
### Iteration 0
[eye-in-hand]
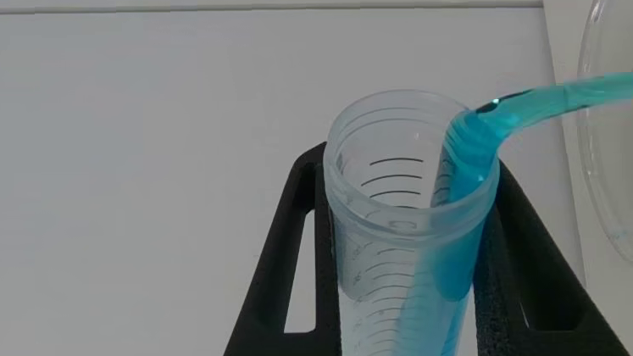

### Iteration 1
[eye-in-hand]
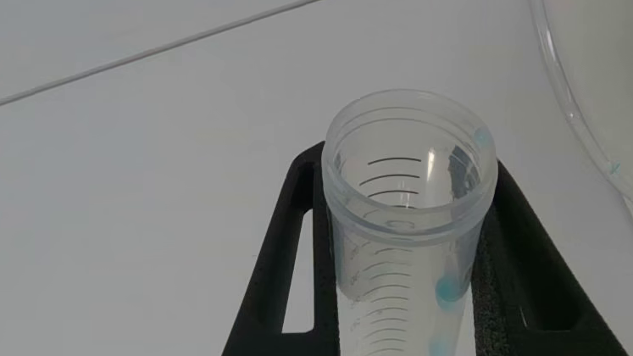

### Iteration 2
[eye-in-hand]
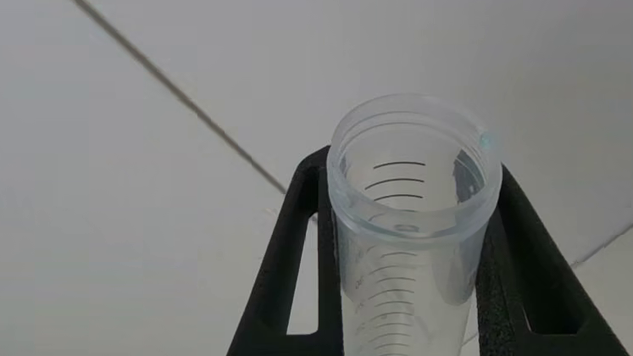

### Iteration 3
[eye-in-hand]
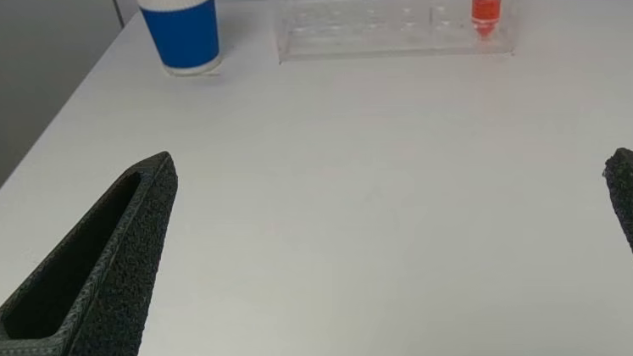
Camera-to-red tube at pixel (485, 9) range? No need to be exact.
52 cm
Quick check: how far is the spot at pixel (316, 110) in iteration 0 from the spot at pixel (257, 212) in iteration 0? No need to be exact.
8 cm
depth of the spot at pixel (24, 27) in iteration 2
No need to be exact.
30 cm
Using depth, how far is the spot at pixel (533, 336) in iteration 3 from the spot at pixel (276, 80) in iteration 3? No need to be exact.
34 cm
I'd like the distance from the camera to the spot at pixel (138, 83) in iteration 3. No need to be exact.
55 cm
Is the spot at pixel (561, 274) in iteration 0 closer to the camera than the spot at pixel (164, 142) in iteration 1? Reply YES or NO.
YES
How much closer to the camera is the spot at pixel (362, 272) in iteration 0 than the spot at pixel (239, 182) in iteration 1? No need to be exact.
27 cm
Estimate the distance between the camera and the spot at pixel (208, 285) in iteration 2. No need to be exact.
42 cm
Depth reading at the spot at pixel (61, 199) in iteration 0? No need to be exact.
37 cm
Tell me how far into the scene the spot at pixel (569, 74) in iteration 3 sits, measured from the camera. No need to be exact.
50 cm
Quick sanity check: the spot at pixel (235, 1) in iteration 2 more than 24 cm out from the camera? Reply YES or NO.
YES
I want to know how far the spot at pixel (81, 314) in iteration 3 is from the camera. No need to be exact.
8 cm
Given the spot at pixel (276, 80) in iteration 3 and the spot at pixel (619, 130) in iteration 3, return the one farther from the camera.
the spot at pixel (276, 80) in iteration 3
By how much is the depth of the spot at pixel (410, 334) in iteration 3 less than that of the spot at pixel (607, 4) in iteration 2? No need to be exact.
7 cm
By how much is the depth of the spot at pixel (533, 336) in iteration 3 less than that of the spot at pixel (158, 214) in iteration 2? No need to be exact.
9 cm
